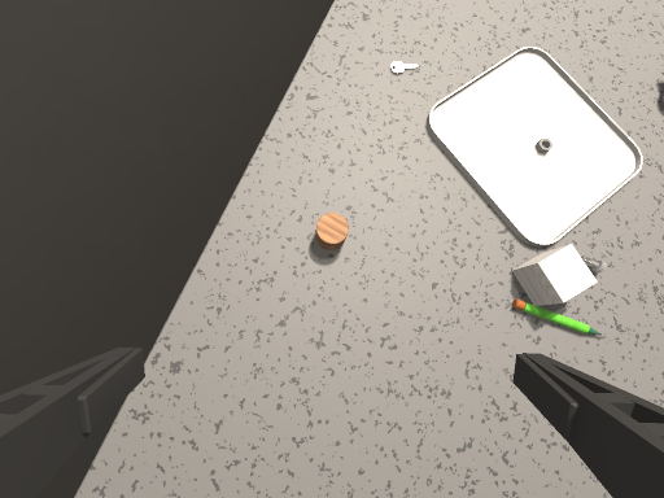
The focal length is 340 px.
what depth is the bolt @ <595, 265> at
15.6 inches.

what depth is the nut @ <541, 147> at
16.7 inches.

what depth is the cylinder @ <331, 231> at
14.1 inches.

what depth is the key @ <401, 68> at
17.6 inches.

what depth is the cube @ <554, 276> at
13.7 inches.

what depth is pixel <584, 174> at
16.9 inches.

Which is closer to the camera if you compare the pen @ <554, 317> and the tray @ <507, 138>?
The pen.

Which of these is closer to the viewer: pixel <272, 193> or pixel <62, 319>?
Pixel <272, 193>.

